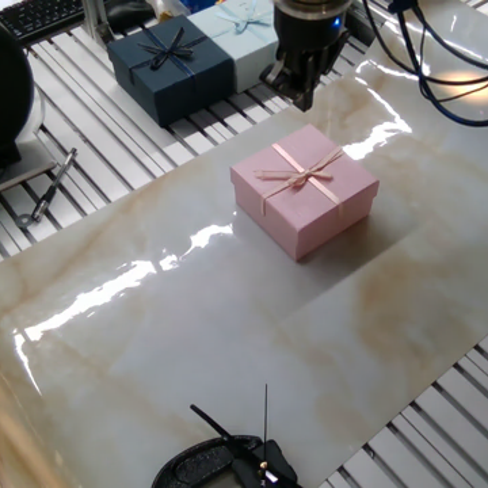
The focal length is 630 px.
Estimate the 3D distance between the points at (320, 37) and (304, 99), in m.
0.124
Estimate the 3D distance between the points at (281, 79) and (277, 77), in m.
0.005
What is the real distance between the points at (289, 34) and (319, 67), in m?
0.079
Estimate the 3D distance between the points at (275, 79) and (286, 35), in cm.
4.9
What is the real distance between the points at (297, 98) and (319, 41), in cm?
11.5
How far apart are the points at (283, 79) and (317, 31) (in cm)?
7.3
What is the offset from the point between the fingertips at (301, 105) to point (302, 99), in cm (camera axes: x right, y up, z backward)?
0.1, 0.2, 2.2
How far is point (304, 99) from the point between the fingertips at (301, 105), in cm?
2.4
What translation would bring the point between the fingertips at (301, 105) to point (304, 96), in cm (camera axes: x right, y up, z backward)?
0.3, 0.4, 2.8
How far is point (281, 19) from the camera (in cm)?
63.9
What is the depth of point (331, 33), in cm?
64.4
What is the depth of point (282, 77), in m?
0.689
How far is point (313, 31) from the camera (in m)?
0.634
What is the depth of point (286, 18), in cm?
63.0
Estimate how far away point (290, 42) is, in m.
0.653
